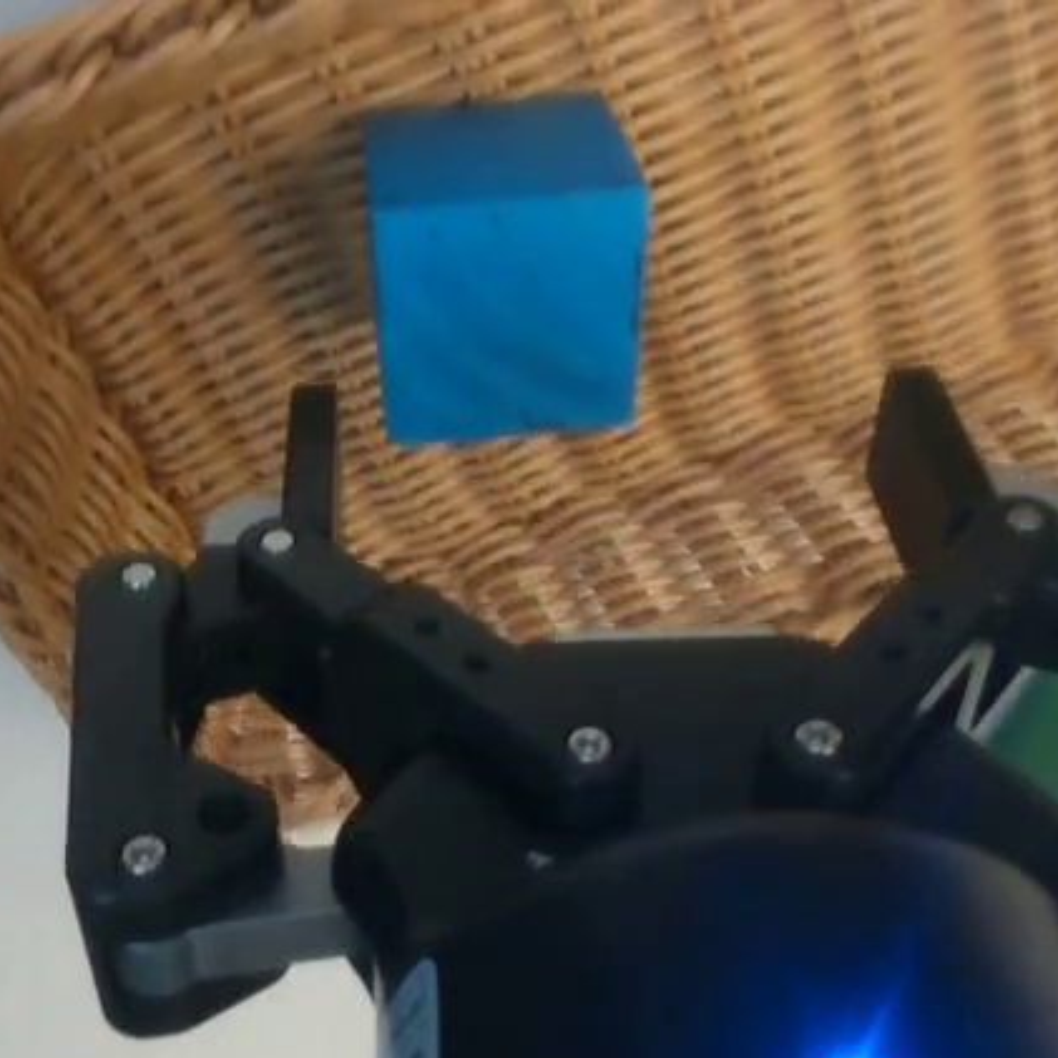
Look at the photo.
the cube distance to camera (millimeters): 278
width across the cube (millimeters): 50
